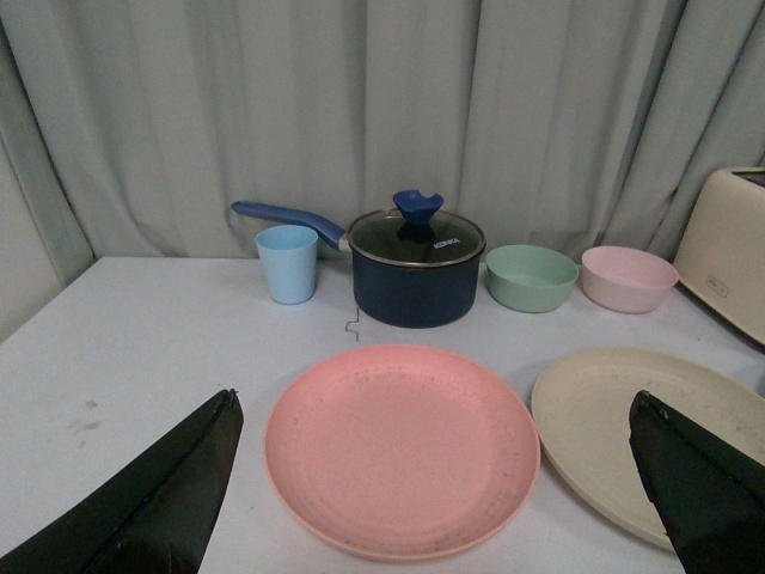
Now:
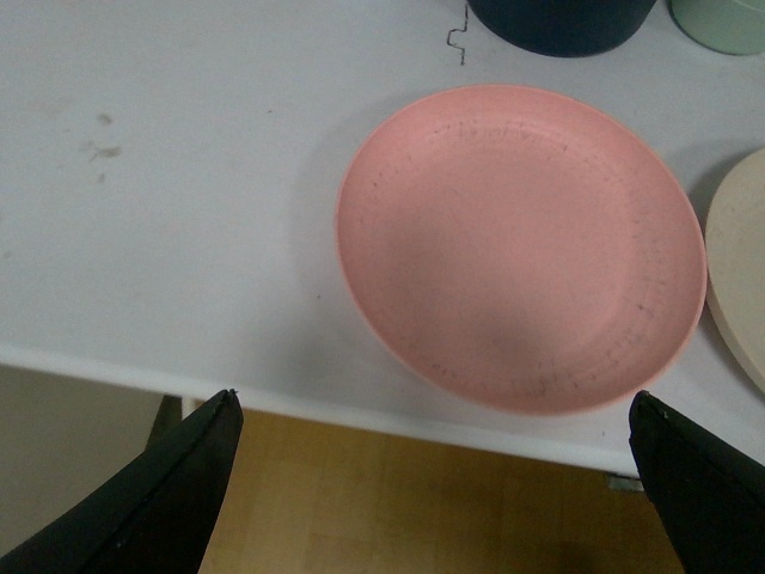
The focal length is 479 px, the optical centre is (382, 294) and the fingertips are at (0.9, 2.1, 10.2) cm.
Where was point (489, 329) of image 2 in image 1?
[390, 508]
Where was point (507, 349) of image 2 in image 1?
[406, 522]
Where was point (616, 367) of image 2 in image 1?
[492, 520]
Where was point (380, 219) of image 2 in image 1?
[300, 442]
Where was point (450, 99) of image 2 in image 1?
[346, 358]
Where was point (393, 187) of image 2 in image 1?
[310, 420]
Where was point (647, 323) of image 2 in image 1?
[511, 484]
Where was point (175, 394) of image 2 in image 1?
out of view
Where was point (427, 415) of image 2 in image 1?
out of view
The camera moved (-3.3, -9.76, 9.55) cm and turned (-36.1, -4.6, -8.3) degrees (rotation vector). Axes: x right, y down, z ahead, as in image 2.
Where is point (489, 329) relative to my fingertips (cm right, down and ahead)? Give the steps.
Match in image 1: (390, 508)
Lens distortion: small
Without the rotation = (390, 508) rotated by (36.1, 4.6, 8.3) degrees = (420, 195)
Shift in y = 195 - 329 = -134 px
Pixels from centre = 195 - 294 = -99 px
Depth = (focal length * move down - pixels from centre * move ahead) / shift = (479 * (-9.76) - (-99) * 9.55) / (-134) = (-4675.04 - (-945.45)) / (-134) = -3729.59 / (-134) = 27.8 cm
Right of the camera = (x - centre x) * depth / focal length = (489 - 382) * 27.8 / 479 = 6.2 cm
Down from the camera = (y - centre y) * depth / focal length = (329 - 294) * 27.8 / 479 = 2.0 cm
Offset = (right, down, depth) - fingertips = (6.2, 2.0, 27.8) - (0.9, 2.1, 10.2) = (5.3, -0.1, 17.6) cm
Between the fingers? no
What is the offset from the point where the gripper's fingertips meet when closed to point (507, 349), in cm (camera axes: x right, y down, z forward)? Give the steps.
Match in image 1: (406, 522)
Lens distortion: small
Without the rotation = (406, 522) rotated by (36.1, 4.6, 8.3) degrees = (433, 209)
Shift in y = 209 - 349 = -140 px
Pixels from centre = 209 - 294 = -85 px
Depth = (focal length * move down - pixels from centre * move ahead) / shift = (479 * (-9.76) - (-85) * 9.55) / (-140) = (-4675.04 - (-811.75)) / (-140) = -3863.29 / (-140) = 27.6 cm
Right of the camera = (x - centre x) * depth / focal length = (507 - 382) * 27.6 / 479 = 7.2 cm
Down from the camera = (y - centre y) * depth / focal length = (349 - 294) * 27.6 / 479 = 3.2 cm
Offset = (right, down, depth) - fingertips = (7.2, 3.2, 27.6) - (0.9, 2.1, 10.2) = (6.3, 1.1, 17.4) cm
Between the fingers? no
